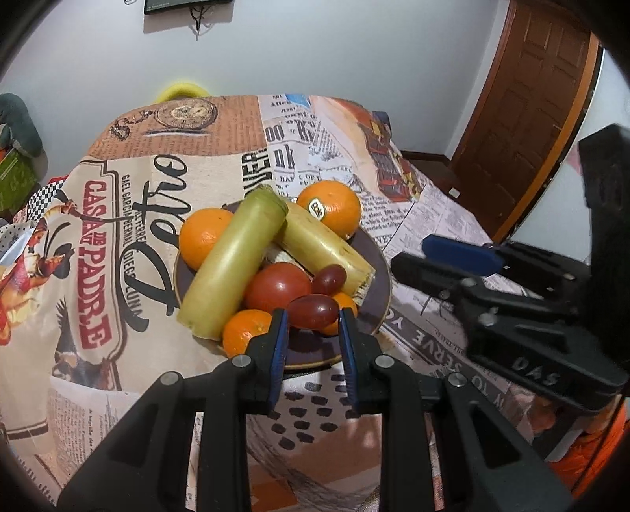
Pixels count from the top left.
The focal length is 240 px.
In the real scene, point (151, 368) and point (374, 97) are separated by 162 cm, point to point.
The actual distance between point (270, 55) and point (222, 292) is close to 124 cm.
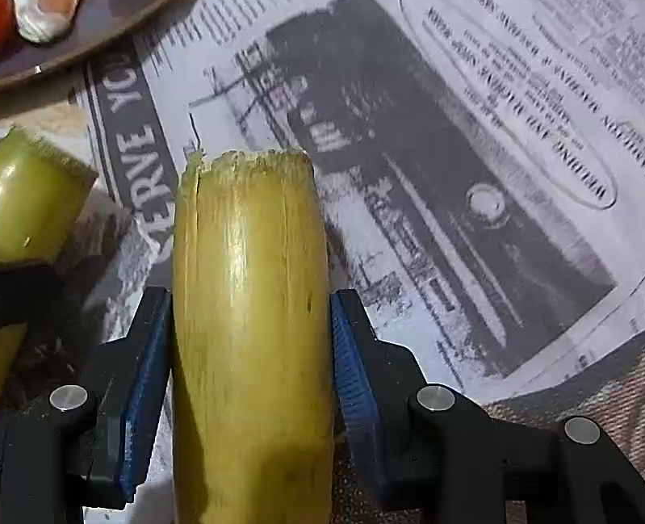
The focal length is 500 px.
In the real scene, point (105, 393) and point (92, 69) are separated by 18 cm, point to point.
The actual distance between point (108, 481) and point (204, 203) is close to 7 cm.
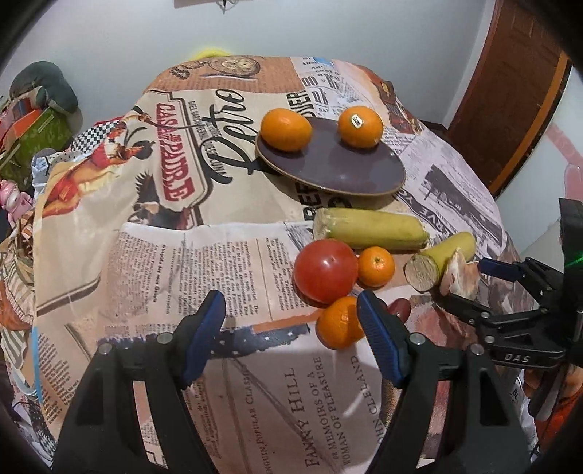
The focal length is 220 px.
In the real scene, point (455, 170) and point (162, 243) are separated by 46 cm, point to point.
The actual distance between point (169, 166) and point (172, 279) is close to 16 cm.
